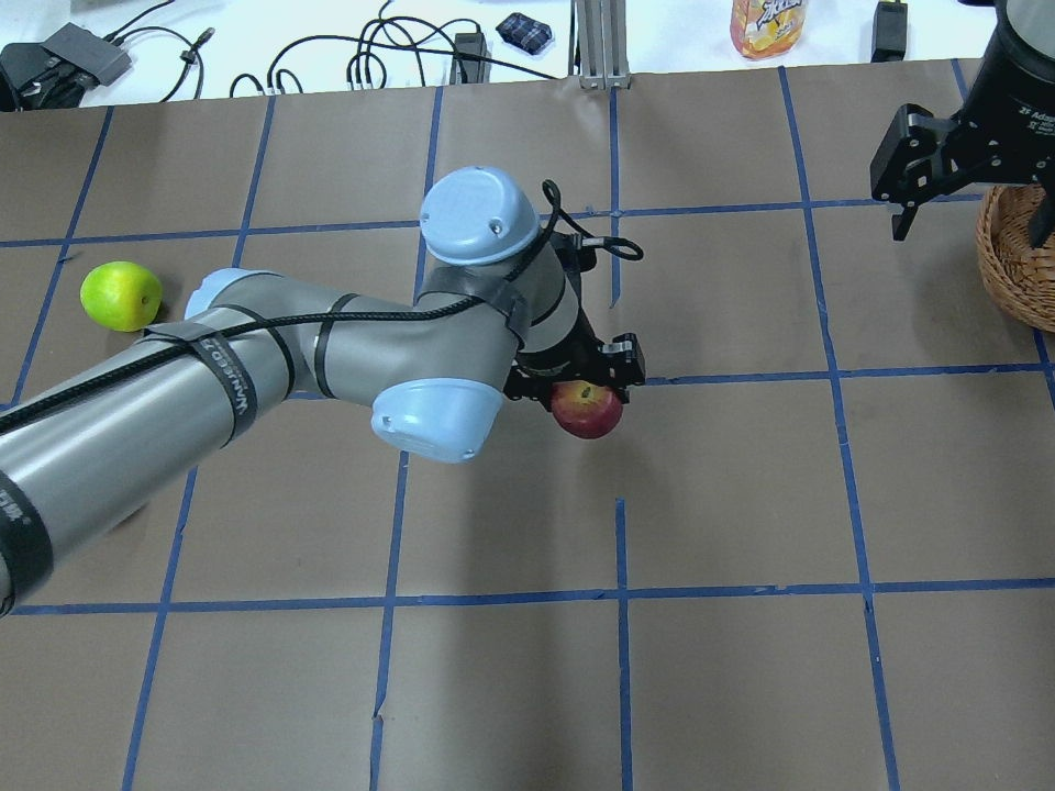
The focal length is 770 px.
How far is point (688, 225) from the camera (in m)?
0.965
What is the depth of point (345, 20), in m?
1.275
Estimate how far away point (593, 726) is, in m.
0.732
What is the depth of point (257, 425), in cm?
88.8
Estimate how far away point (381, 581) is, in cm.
80.5
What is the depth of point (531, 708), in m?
0.744
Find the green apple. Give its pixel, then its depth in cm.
(123, 296), 89.5 cm
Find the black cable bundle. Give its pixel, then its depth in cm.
(461, 40), 121.3 cm
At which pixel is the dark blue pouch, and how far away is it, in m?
(531, 35), 1.204 m
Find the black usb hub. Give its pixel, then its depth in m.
(57, 71), 1.228 m
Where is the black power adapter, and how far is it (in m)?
(472, 58), 1.184 m
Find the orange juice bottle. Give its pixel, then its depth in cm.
(761, 30), 113.5 cm
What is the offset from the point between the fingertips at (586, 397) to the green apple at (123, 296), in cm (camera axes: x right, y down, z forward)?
-54.1, -11.8, 9.6
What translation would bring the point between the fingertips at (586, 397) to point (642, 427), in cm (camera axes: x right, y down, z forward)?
6.2, 3.5, 6.1
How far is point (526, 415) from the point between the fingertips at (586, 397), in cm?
10.1
